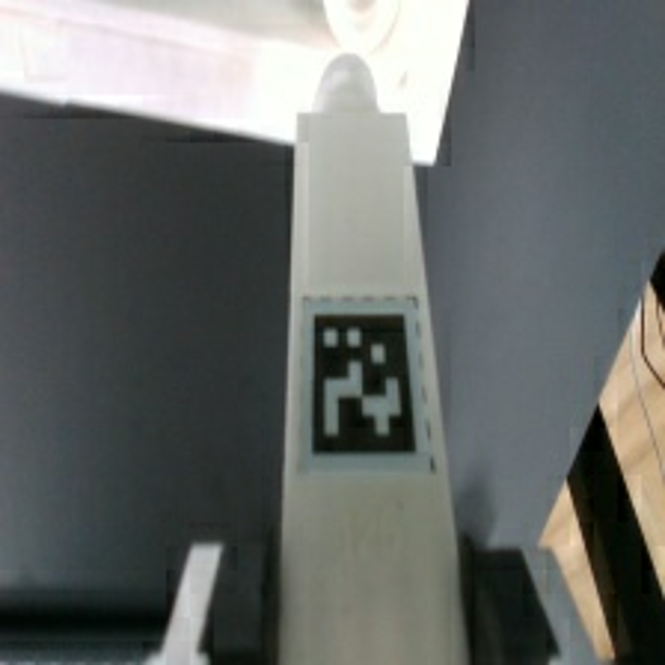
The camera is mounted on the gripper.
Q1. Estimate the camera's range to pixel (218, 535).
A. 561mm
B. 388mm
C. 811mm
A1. B

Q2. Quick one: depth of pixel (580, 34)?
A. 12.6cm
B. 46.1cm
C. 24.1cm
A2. C

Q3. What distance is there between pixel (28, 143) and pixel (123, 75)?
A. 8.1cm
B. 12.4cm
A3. A

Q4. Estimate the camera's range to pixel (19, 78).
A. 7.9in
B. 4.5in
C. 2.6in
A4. A

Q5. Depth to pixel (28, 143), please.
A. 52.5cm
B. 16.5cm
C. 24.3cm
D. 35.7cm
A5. C

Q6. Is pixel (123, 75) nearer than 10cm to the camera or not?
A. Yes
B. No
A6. B

